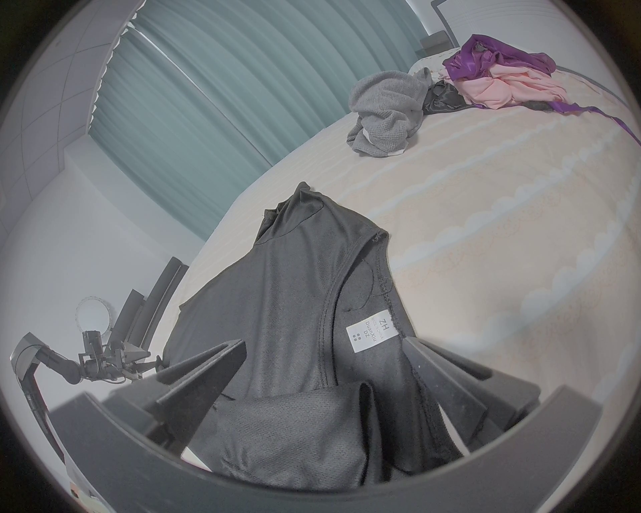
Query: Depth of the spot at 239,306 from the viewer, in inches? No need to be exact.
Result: roughly 9 inches
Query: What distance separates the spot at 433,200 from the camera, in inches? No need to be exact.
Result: roughly 6 inches
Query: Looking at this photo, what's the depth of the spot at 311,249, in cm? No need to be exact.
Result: roughly 21 centimetres
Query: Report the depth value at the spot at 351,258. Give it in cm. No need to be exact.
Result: roughly 16 centimetres
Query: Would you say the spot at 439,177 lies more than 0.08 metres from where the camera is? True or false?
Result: true
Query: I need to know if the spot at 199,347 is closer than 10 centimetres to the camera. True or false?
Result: false
